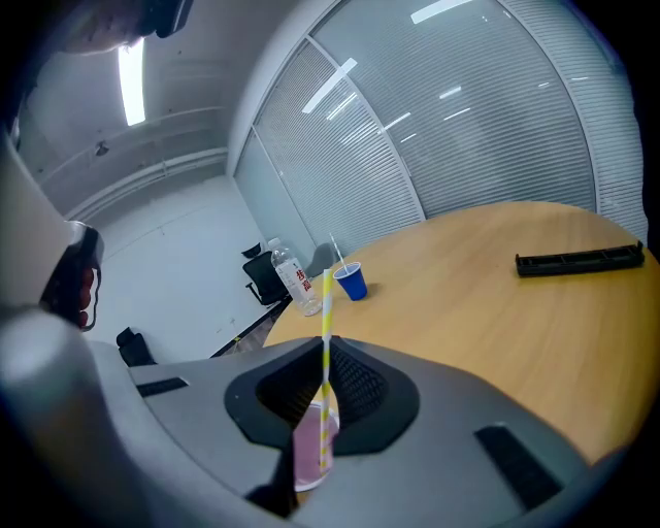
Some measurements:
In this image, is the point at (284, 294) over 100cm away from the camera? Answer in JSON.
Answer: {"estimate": true}
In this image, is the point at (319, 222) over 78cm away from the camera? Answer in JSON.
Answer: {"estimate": true}
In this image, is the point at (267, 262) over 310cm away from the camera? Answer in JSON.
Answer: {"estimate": false}
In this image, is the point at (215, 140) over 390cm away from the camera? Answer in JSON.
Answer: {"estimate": false}
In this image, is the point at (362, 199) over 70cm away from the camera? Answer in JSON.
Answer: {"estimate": true}
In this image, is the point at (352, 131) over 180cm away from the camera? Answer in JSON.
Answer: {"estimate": false}
